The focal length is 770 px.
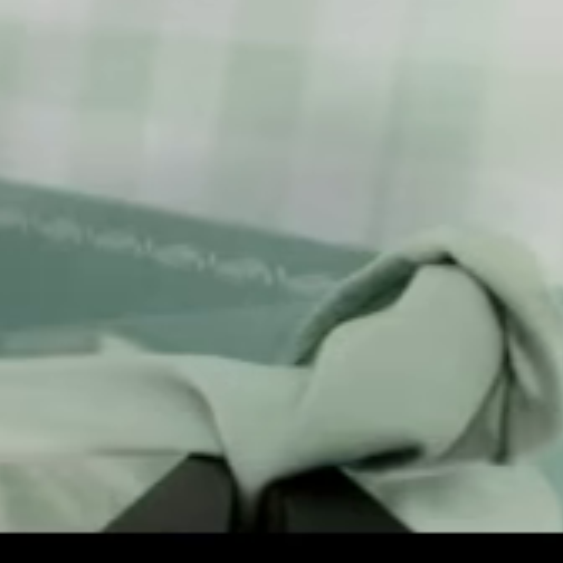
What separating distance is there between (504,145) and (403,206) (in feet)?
0.155

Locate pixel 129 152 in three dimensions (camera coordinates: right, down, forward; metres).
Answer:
(-0.074, -0.063, 0.371)

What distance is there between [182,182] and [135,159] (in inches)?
1.06

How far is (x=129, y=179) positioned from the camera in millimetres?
369

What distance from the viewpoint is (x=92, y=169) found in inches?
14.71

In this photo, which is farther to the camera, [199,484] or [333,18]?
[333,18]

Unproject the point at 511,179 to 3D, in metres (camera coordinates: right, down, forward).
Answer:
(0.094, -0.042, 0.322)

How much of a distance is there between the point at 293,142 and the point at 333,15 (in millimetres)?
58

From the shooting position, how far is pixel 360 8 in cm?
33.9

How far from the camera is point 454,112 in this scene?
329 millimetres

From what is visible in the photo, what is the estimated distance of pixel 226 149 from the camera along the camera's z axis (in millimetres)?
361

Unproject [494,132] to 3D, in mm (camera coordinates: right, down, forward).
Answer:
(88, -62, 323)

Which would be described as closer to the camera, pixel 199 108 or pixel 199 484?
pixel 199 484

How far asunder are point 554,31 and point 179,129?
0.551ft

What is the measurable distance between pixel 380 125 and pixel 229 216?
0.080 meters

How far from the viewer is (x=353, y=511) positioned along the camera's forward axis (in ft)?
0.452

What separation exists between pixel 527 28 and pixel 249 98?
0.122m

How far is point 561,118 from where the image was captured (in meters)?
0.314

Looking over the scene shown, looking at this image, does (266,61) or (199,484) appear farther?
(266,61)

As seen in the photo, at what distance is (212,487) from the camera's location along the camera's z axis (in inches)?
5.81

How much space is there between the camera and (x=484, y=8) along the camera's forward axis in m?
0.323
